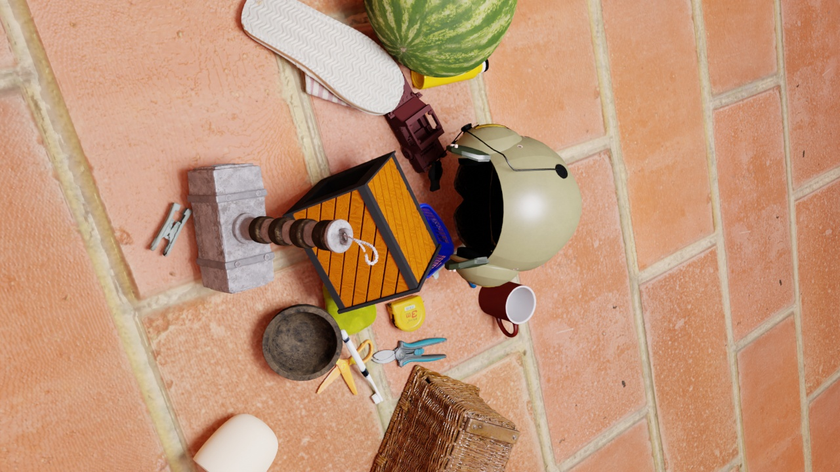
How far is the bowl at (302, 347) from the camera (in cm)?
94.5
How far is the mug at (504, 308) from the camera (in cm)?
114.3
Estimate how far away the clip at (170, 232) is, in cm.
84.7
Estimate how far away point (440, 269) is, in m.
1.101
